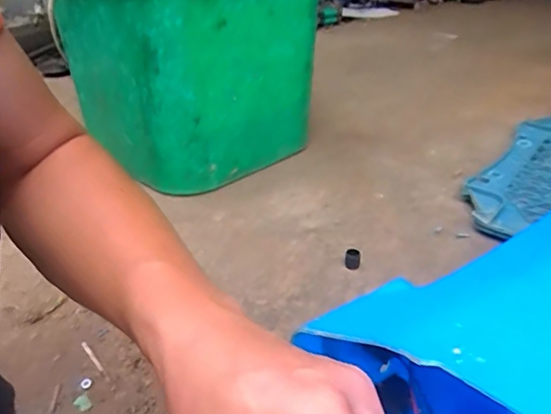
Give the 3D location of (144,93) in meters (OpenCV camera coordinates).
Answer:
(-0.153, -0.133, 0.627)

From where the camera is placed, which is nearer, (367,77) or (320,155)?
(320,155)

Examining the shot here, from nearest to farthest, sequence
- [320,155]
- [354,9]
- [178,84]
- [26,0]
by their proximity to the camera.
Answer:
1. [178,84]
2. [320,155]
3. [26,0]
4. [354,9]

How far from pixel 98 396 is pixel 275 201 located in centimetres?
30.2

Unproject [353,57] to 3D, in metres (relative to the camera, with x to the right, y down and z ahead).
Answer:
(0.189, -0.363, 1.297)

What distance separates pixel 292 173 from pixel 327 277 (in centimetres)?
26.5

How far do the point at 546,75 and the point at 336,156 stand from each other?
55.5 centimetres

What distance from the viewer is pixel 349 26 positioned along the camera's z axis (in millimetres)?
1516

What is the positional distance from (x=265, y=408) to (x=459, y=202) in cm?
50.3

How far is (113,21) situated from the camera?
60.9cm

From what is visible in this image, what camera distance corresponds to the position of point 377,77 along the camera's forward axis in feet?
3.843

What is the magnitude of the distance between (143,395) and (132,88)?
13.84 inches

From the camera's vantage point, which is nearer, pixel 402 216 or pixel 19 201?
pixel 19 201

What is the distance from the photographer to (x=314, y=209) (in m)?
0.649

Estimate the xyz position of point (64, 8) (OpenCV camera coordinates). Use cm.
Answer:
(-26.5, -24.9, 67.2)

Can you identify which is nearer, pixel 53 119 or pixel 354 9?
pixel 53 119

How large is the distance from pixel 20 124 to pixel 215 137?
12.63 inches

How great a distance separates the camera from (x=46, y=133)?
368mm

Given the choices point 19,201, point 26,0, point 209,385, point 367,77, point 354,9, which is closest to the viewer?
point 209,385

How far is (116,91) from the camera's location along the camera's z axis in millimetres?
665

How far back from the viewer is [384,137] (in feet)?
2.703

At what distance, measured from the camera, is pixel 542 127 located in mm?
788

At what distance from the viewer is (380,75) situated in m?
1.171
